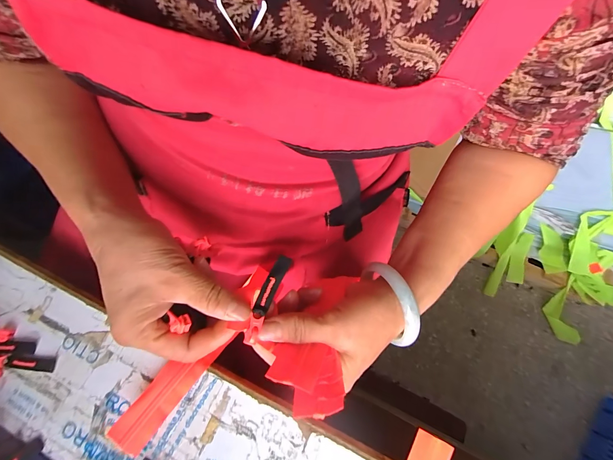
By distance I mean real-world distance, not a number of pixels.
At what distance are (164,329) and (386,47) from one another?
223 mm

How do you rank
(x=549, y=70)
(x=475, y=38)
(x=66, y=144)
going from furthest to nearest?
(x=66, y=144), (x=549, y=70), (x=475, y=38)

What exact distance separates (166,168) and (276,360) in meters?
0.196

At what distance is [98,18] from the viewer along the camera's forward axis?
0.434 ft

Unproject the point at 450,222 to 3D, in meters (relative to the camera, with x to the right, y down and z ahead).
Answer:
(0.128, -0.007, 0.254)

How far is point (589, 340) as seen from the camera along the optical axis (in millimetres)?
1031

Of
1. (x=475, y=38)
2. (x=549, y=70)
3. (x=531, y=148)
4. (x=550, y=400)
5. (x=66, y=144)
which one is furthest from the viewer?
(x=550, y=400)

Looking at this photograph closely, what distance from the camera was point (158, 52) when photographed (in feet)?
0.452

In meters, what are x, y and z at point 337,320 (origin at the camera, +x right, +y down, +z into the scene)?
(0.021, 0.062, 0.196)

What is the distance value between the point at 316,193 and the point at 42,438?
1.129ft

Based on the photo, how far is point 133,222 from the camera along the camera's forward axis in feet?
0.662

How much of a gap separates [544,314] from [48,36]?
4.539 feet

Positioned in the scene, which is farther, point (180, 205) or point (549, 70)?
point (180, 205)

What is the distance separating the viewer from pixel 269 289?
0.216 meters

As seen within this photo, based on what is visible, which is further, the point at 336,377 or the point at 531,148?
the point at 531,148

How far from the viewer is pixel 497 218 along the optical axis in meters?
0.253

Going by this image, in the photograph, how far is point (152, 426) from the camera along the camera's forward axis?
10.15 inches

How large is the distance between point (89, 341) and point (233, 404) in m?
0.164

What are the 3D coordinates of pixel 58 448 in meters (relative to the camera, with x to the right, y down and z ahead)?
(-0.231, 0.203, 0.265)

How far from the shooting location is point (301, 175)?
253 millimetres

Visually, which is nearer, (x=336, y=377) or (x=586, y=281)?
(x=336, y=377)

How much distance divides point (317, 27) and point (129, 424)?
0.337 meters

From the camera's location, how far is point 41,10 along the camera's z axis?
0.443 feet
